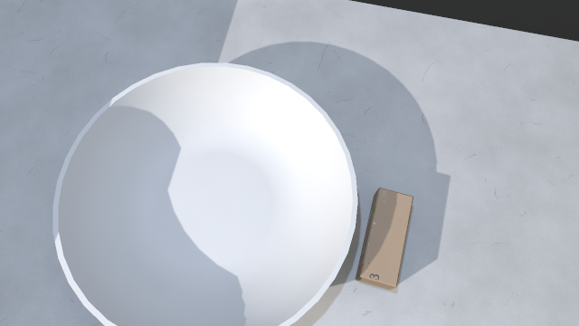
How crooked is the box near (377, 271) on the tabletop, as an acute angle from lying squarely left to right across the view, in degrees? 74°.
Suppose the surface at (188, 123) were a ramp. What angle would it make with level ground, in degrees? 33°.
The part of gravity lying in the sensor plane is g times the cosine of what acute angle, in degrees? 69°.
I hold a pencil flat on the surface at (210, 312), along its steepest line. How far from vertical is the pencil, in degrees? 52°.
